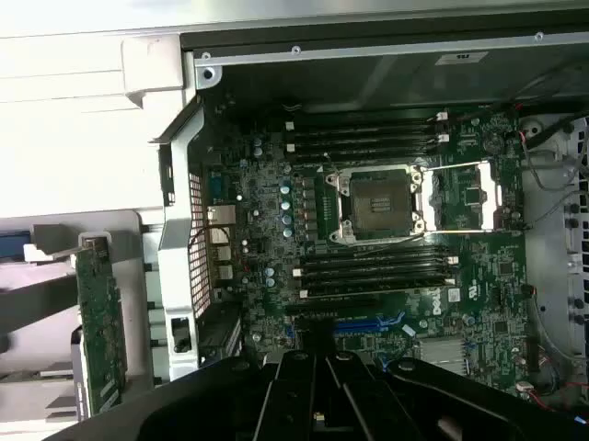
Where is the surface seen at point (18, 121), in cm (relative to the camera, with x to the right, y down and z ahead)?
(-28.0, -10.6, 36.5)

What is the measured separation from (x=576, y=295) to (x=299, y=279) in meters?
0.289

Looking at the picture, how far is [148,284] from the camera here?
37.1 centimetres

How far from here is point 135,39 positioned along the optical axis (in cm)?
19.9

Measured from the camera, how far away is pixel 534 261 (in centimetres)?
36.8

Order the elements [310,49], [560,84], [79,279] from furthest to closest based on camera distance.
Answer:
[560,84] → [79,279] → [310,49]

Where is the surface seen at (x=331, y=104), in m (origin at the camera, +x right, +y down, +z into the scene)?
(0.035, -0.112, 0.336)

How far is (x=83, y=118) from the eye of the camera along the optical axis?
36.4 centimetres

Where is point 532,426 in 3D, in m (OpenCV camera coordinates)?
(0.050, 0.042, 0.074)

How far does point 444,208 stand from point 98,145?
352 mm

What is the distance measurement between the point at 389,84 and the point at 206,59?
154 millimetres

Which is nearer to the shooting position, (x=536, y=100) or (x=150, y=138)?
(x=150, y=138)

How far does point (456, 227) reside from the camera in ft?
1.161

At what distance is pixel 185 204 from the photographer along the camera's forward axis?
0.709 feet

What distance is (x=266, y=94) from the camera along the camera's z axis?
287 millimetres

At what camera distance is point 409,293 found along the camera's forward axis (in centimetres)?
35.5

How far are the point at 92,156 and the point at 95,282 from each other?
0.138 metres

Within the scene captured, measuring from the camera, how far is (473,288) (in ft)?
1.169

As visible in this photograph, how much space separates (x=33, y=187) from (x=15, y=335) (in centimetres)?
15.2

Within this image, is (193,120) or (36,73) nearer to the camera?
(193,120)

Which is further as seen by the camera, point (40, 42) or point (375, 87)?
point (40, 42)

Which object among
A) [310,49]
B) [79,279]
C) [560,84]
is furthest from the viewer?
[560,84]

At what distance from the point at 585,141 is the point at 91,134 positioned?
1.615ft
